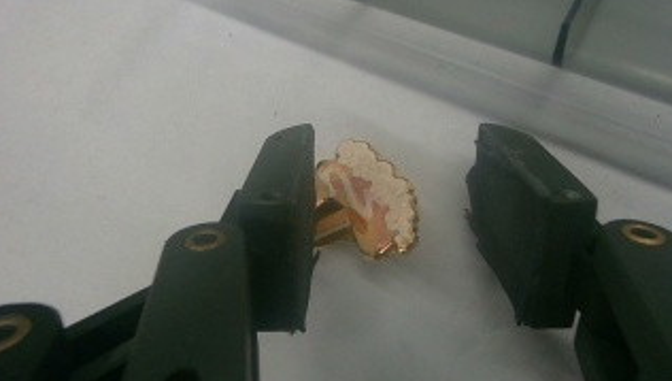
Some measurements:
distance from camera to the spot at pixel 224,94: 13.9 centimetres
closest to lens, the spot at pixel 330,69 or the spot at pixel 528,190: the spot at pixel 528,190
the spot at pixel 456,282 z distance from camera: 10.5 centimetres
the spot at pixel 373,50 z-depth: 12.9 centimetres
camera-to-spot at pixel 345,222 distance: 9.8 centimetres
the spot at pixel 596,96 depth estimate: 10.8 centimetres
